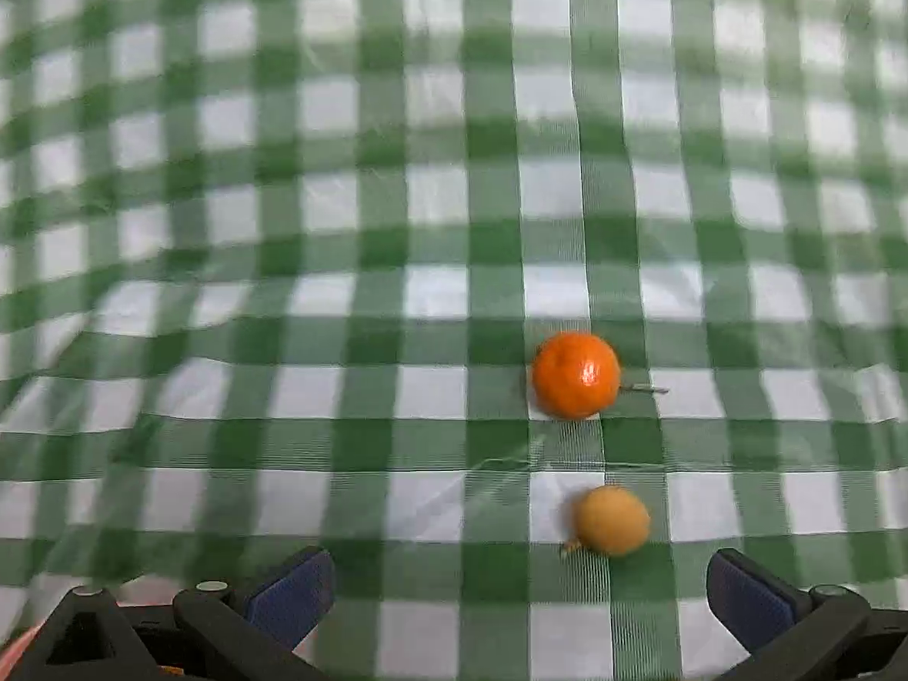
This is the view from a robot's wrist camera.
what sideways direction should the yellow-green fruit seen at (x=609, y=519) move in to be centred in the image horizontally?
=> left
Does the yellow-green fruit seen at (x=609, y=519) measure less than 0.06 meters in width? Write 1 for yes and 0 for no.
=> 1
Hey, can you tell me if the orange seen at (x=575, y=370) is narrower than 0.02 meters? Write 1 for yes and 0 for no.
=> 0
To land on the orange seen at (x=575, y=370), should the yellow-green fruit seen at (x=609, y=519) move up or down on screen?
=> up
